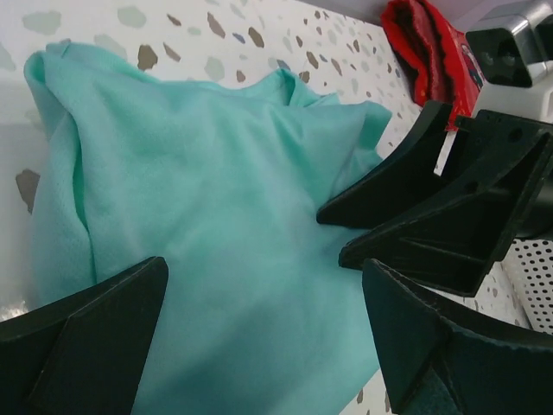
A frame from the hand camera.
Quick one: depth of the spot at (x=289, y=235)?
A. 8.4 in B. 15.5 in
A.
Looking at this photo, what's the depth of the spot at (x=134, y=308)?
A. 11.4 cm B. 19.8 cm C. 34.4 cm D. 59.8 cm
A.
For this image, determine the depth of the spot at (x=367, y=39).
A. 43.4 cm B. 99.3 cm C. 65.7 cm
A.
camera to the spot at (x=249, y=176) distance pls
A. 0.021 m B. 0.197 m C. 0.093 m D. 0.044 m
B.
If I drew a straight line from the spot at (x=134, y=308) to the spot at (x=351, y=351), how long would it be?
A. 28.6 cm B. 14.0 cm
B.
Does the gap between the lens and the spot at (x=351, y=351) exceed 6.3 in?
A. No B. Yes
B.
